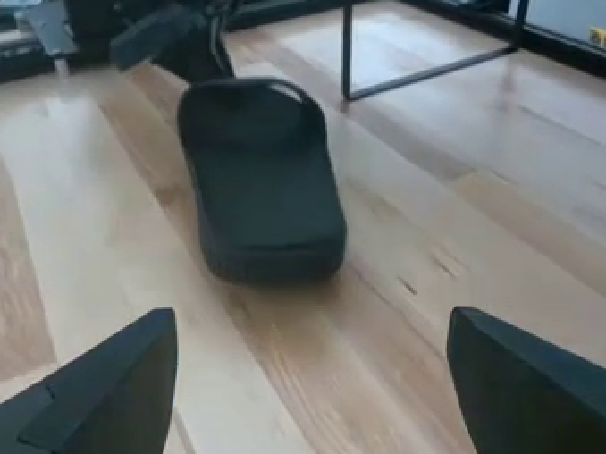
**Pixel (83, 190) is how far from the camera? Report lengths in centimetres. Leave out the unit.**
41.6

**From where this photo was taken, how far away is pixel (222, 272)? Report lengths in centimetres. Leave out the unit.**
32.5

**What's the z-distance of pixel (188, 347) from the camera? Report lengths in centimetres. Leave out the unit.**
29.2

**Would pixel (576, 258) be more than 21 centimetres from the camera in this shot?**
yep

